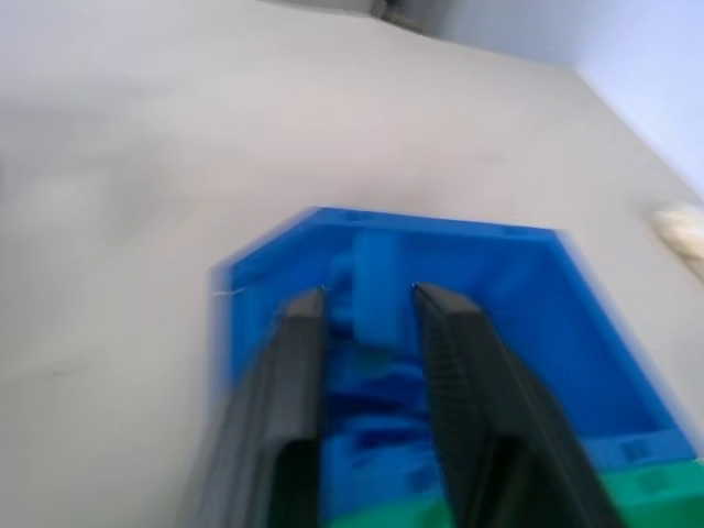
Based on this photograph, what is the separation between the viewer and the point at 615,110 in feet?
2.138

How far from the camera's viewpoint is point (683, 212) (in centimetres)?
47.2

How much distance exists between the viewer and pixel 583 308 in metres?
0.201

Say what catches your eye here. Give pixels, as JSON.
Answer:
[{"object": "blurred blue brick", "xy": [376, 288]}]

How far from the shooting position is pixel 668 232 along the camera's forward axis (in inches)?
18.23

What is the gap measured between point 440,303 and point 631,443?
0.406ft

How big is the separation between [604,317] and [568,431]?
0.517 ft

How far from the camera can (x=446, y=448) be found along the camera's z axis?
0.073 m

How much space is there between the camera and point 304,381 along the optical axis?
62mm

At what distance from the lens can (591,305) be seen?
0.650 feet

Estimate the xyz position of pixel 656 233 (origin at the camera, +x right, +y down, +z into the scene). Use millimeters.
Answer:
(324, -31, 449)

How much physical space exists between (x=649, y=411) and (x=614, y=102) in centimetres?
70.0

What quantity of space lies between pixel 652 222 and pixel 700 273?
70mm

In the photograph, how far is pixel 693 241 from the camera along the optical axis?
0.453 m

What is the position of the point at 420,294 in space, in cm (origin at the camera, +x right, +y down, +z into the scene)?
(1.6, 0.7, 9.2)
